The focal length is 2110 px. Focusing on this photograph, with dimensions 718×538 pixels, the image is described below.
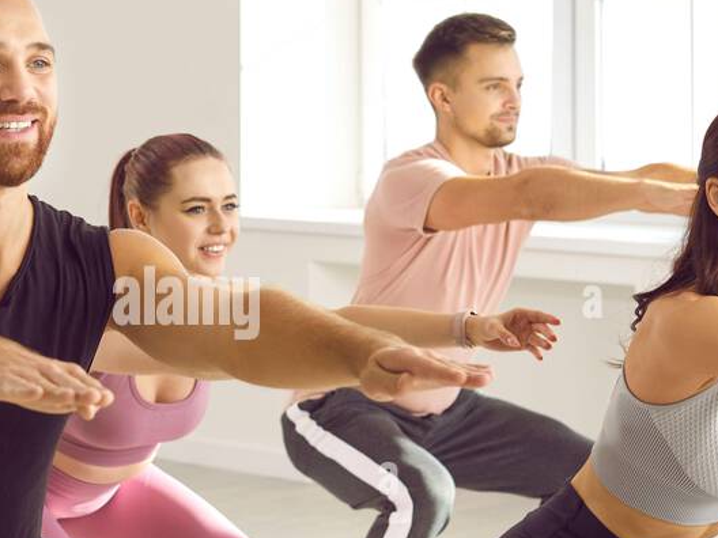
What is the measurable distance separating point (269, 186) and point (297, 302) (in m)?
4.52

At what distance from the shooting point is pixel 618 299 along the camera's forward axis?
19.4 ft

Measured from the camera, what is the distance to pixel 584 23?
638cm

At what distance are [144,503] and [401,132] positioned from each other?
3739 mm

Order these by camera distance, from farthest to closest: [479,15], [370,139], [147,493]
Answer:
1. [370,139]
2. [479,15]
3. [147,493]

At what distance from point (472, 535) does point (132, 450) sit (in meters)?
2.66

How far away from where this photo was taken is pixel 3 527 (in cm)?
226

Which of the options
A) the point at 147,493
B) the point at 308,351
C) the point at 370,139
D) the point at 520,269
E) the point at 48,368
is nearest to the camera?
the point at 48,368

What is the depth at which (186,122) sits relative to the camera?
6893 mm

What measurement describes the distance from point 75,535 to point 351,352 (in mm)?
1196

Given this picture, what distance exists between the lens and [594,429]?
6005mm

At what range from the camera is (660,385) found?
254 centimetres

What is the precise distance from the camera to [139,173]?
11.0 feet

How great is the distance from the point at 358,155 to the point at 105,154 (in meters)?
0.86

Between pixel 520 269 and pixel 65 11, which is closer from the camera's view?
pixel 520 269

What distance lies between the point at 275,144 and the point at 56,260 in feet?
14.7

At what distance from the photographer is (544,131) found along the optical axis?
6.51 meters

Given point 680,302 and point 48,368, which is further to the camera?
point 680,302

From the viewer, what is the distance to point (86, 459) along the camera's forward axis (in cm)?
312

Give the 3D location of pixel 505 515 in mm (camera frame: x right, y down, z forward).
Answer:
(412, 698, 5989)

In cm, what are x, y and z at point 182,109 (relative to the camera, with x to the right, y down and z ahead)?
(-57, -52, 687)

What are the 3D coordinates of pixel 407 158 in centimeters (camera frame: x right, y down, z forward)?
(9, -20, 389)

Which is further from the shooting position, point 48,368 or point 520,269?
point 520,269
